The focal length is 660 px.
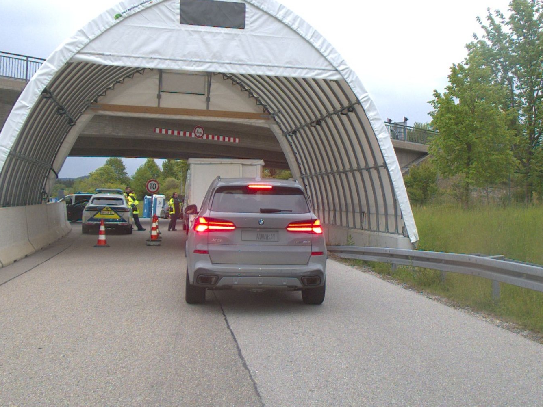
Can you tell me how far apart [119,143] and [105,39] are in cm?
2687

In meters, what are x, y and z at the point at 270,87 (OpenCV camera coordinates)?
(-0.03, -4.02, 23.71)

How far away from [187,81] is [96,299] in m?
17.3

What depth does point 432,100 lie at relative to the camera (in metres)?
27.8

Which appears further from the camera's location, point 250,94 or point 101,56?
point 250,94

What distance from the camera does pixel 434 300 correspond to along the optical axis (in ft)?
32.7

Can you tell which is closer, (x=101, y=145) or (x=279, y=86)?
(x=279, y=86)

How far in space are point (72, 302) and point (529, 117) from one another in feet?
84.9

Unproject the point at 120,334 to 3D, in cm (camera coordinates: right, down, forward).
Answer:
(-164, 135, 720)

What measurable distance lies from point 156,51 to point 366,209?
8.18 metres

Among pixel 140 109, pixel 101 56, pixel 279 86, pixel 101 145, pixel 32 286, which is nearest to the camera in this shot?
pixel 32 286

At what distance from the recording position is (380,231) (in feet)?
62.1

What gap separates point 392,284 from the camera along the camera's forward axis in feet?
38.3

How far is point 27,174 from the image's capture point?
19.9 meters

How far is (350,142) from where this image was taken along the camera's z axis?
65.4 ft

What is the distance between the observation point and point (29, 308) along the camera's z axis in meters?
8.82

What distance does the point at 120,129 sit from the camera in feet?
119

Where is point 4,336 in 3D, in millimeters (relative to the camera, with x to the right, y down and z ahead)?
(-2865, 1355, 7130)

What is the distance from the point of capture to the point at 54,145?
2328 cm

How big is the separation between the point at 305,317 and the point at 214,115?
1840 cm

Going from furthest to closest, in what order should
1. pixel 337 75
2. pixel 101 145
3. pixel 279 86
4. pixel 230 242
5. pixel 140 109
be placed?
pixel 101 145 > pixel 140 109 > pixel 279 86 > pixel 337 75 > pixel 230 242

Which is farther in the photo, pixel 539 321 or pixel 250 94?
pixel 250 94

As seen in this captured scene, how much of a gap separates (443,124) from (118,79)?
41.9ft
